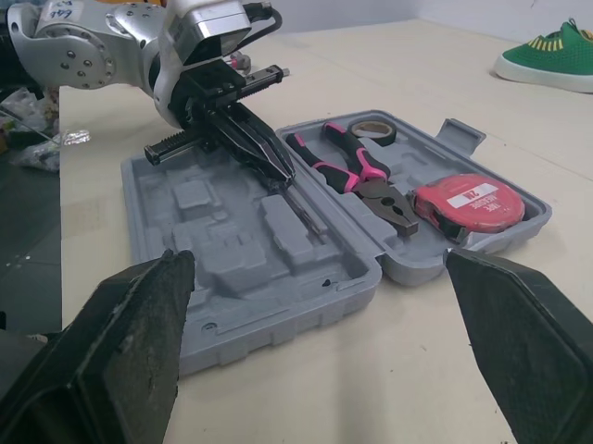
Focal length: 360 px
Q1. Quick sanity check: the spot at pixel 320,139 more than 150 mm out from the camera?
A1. yes

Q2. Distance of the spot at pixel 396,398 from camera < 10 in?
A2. yes

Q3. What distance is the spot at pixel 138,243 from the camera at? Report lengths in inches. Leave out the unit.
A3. 8.0

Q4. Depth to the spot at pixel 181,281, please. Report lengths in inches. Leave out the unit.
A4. 3.7

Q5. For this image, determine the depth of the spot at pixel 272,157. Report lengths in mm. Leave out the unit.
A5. 255

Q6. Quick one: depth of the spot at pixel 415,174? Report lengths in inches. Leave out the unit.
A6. 10.9

